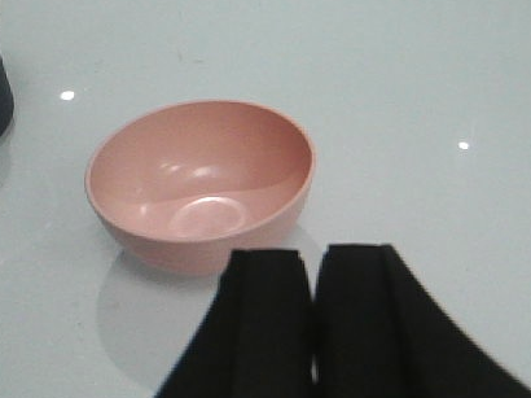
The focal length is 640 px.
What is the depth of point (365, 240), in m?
0.41
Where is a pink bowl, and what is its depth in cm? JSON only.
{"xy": [200, 180], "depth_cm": 43.6}
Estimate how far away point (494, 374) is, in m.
0.08
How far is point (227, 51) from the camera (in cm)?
62.2
